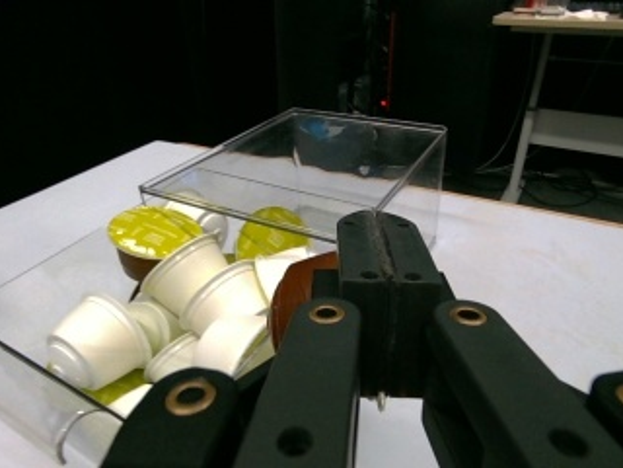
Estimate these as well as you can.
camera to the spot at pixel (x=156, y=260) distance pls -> About 24 cm
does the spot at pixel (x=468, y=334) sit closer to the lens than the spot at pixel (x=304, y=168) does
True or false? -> True
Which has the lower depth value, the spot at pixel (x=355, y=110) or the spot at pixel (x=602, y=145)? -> The spot at pixel (x=602, y=145)
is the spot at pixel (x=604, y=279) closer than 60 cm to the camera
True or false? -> True
